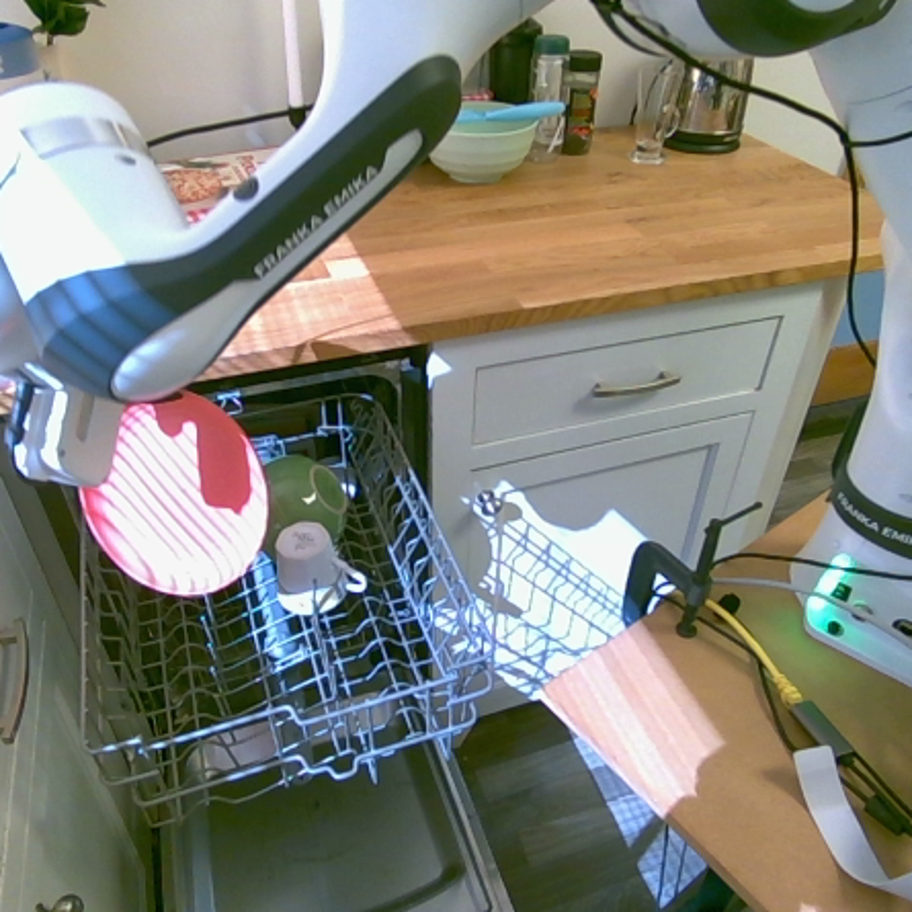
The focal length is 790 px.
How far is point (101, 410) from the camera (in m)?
0.582
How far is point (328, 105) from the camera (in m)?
0.372
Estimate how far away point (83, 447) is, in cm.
56.7
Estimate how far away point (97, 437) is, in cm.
58.2
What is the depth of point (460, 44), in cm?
38.6
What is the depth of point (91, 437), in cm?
57.5
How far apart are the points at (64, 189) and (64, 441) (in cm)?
21.1
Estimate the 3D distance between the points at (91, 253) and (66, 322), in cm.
3.6
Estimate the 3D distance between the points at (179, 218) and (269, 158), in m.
0.070
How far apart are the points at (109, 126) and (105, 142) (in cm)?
1.4
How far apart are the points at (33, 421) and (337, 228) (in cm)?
26.4
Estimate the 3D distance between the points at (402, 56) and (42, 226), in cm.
19.1
